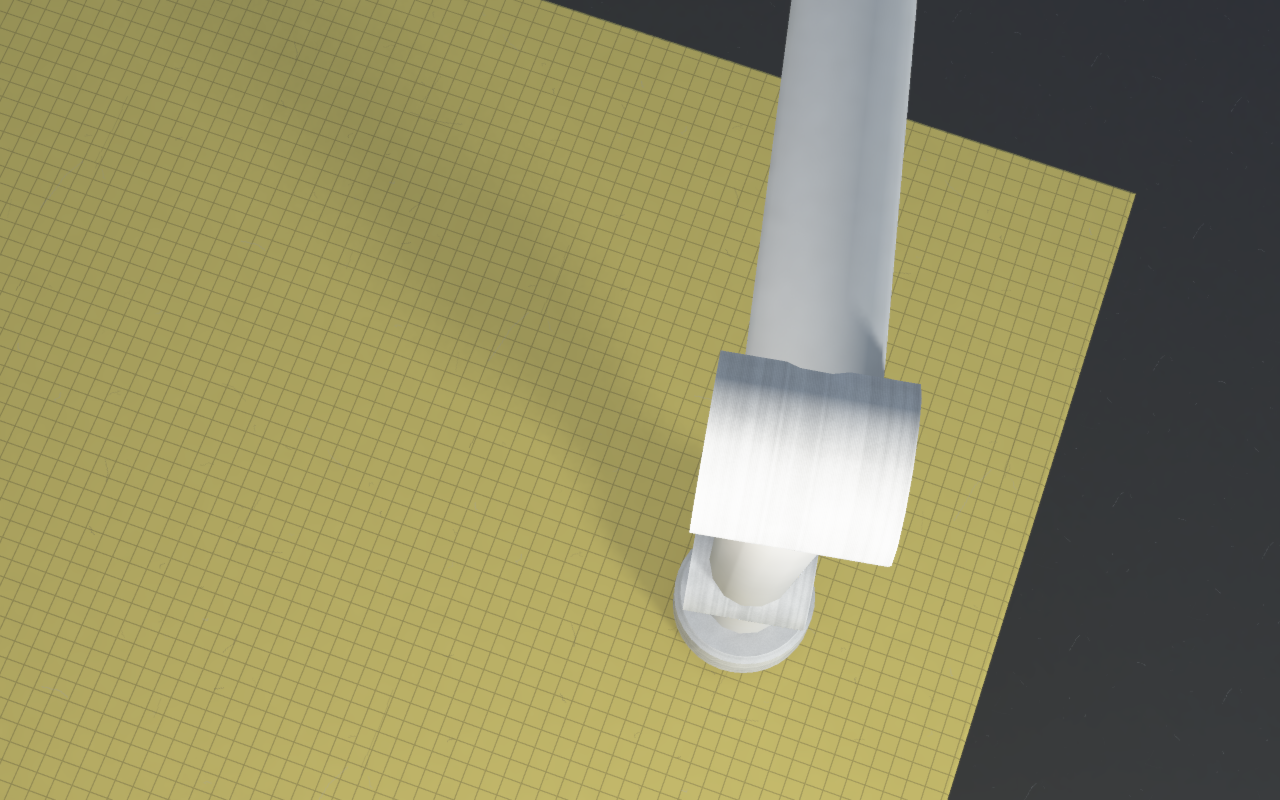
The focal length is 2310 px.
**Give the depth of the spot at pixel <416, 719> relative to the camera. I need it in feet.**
4.9 feet

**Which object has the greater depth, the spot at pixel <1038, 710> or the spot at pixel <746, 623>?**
the spot at pixel <1038, 710>

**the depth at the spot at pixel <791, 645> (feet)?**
4.9 feet

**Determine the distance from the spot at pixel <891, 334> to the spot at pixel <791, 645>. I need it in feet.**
0.8 feet

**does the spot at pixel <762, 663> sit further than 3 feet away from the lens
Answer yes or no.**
yes

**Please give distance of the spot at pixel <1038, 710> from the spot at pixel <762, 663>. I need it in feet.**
2.6 feet

